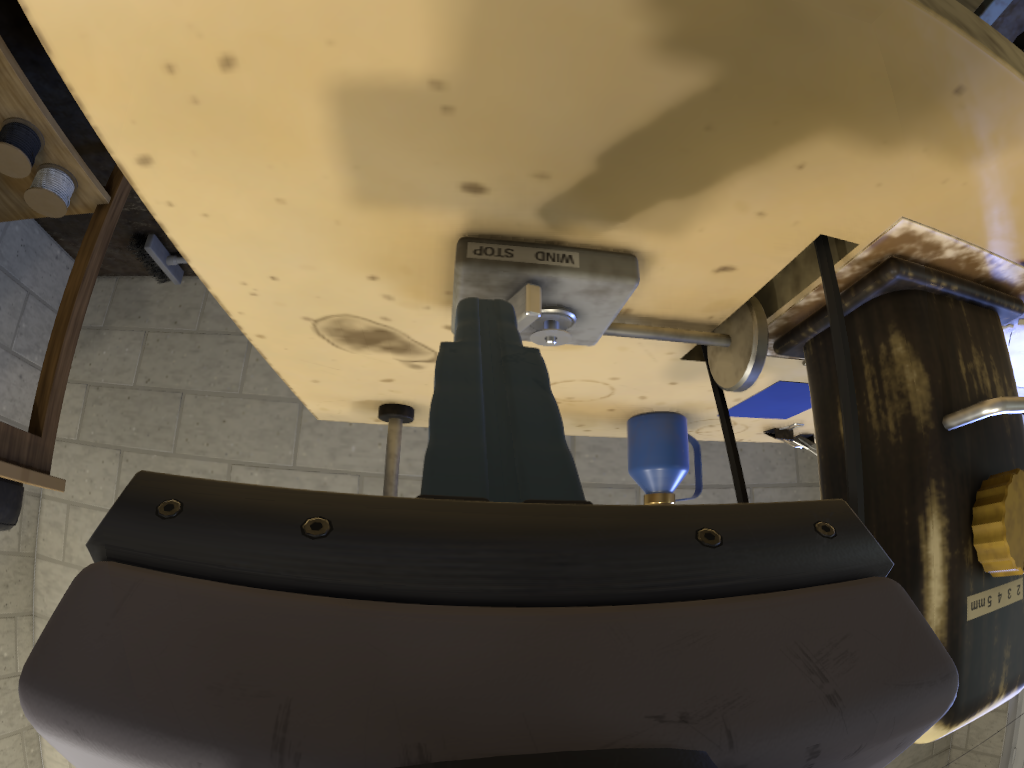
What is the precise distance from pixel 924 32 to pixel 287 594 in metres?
0.205

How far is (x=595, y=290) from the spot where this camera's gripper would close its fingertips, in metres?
0.064

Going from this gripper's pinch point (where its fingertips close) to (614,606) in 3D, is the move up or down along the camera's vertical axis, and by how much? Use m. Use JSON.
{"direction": "down", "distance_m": 0.051}

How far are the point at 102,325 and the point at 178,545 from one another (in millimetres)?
2209

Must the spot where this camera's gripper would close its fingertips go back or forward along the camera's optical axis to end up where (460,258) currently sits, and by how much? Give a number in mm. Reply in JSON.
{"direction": "forward", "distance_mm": 20}

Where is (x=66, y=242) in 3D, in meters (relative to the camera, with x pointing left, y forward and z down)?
(1.637, 1.428, -0.520)

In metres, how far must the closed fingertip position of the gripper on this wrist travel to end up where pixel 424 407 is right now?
0.317

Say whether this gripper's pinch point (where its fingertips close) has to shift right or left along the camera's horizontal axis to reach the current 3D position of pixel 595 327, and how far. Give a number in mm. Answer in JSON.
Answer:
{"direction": "right", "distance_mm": 56}

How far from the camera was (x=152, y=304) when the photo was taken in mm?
1682

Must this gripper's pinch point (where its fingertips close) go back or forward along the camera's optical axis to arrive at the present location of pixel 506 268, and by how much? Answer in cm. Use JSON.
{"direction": "forward", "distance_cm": 2.1}

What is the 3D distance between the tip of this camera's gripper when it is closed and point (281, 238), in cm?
11.2

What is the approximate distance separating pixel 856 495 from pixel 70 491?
7.086ft

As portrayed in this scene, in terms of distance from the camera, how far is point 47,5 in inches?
3.48

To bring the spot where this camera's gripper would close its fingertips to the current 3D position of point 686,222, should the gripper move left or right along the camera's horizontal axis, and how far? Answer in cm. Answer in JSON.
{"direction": "right", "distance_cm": 8.7}

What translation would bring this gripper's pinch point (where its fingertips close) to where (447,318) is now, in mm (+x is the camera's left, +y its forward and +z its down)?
(28, 111, -17)

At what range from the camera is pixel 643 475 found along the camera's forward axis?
497 mm

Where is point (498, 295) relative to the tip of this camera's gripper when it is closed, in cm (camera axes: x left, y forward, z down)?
(-0.5, 4.2, -2.0)

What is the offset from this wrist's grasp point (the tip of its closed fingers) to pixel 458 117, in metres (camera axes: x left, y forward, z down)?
(0.007, -0.044, -0.067)

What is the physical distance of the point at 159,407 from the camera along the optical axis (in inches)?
62.04

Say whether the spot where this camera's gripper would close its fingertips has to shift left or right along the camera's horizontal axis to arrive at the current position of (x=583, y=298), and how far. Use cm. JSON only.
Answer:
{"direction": "right", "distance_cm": 4.5}
